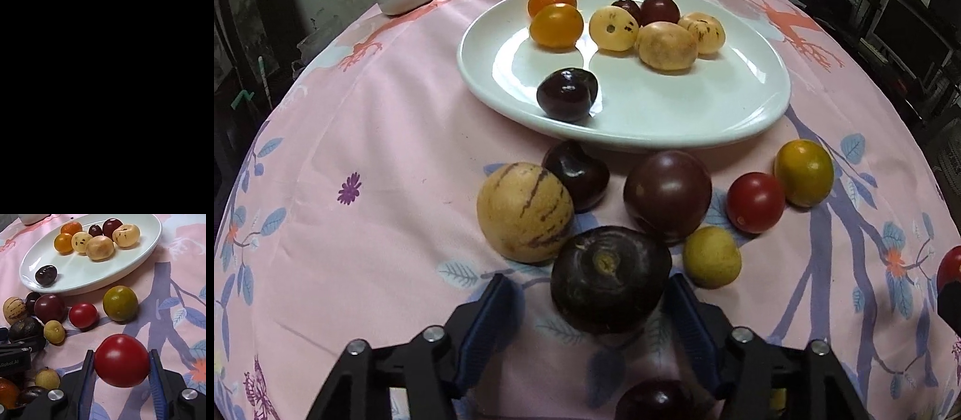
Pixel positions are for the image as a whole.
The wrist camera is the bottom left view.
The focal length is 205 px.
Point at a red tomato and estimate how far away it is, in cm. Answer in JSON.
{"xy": [122, 360], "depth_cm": 10.9}
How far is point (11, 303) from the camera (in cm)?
25.4
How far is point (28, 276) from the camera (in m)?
0.32
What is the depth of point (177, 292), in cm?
24.3
